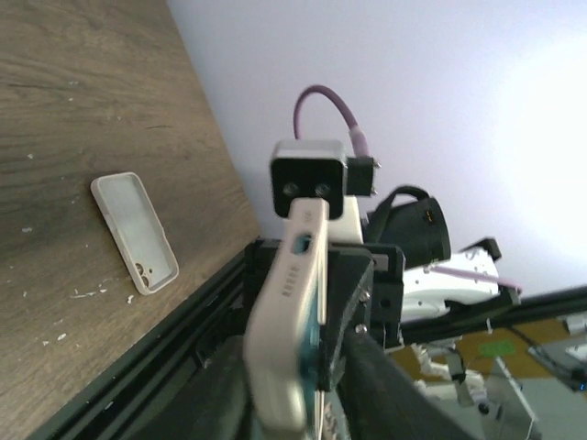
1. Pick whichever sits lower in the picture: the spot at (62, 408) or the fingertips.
the spot at (62, 408)
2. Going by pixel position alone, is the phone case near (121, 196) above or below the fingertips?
above
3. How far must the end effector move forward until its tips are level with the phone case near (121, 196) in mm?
345
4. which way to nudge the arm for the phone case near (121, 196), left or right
left
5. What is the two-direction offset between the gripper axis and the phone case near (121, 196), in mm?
left: 219, then down: 85
